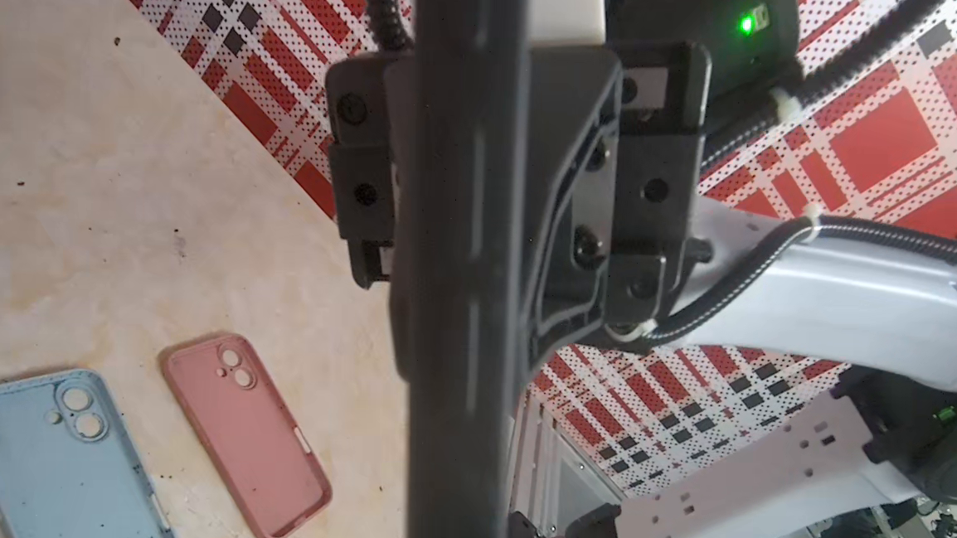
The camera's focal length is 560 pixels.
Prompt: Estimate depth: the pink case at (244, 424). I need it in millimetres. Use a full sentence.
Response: The pink case at (244, 424) appears at a camera distance of 424 millimetres.

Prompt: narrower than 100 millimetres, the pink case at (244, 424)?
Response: yes

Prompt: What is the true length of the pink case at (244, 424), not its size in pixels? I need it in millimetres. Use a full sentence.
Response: The maximum extent of the pink case at (244, 424) is roughly 151 millimetres.

